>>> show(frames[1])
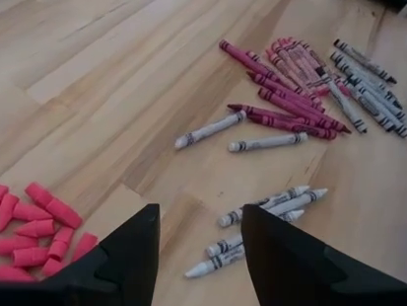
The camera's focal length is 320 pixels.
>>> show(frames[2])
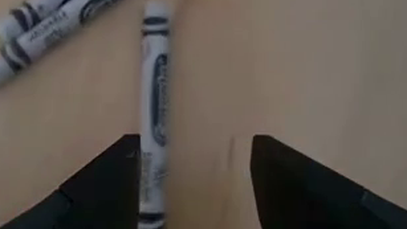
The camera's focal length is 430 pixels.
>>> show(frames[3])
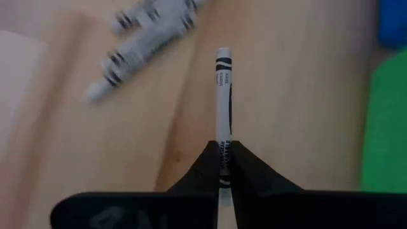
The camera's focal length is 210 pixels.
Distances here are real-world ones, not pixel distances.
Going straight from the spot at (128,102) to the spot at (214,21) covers 8.2 cm.
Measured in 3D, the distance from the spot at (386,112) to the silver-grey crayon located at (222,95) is 10.6 cm.
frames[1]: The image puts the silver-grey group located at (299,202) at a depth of 27.2 cm.
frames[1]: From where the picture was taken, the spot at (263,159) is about 29.5 cm away.
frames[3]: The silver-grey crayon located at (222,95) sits 10.4 cm from the camera.
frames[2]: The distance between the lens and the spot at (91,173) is 8.0 cm.
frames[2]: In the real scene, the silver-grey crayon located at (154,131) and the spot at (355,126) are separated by 6.8 cm, point to point.
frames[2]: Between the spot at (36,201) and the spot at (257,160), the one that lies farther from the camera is the spot at (36,201).
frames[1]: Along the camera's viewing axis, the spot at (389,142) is 35.9 cm out.
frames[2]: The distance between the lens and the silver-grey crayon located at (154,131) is 13.4 cm.
